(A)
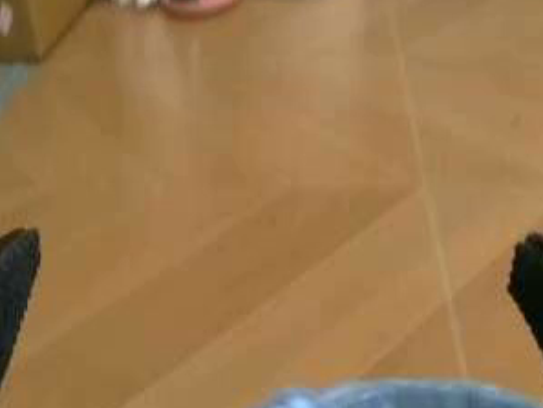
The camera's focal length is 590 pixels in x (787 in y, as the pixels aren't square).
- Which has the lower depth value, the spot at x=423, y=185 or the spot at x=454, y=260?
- The spot at x=454, y=260
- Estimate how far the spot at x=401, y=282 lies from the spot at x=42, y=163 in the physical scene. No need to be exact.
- 0.61 metres
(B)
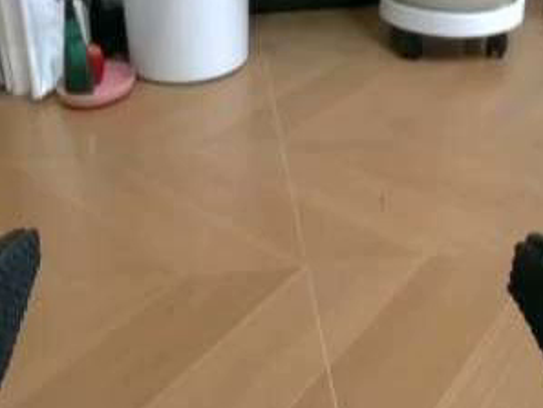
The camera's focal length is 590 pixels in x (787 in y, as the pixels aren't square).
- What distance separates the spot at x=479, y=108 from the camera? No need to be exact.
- 1.42 metres
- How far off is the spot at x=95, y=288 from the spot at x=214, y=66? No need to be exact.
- 0.77 metres
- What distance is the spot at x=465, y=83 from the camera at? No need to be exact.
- 1.54 metres
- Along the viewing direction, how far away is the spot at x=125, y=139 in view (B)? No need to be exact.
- 1.34 metres
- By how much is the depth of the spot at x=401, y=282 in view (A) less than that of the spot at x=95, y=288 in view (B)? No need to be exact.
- 0.20 metres
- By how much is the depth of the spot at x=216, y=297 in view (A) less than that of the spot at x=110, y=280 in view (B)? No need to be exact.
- 0.22 metres
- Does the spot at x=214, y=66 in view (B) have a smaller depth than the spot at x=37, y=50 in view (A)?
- No
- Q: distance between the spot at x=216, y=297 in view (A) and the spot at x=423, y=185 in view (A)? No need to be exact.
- 0.34 metres
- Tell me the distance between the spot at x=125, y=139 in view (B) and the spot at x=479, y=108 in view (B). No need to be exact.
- 0.82 metres
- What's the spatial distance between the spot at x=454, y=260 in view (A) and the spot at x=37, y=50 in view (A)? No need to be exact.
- 0.96 metres
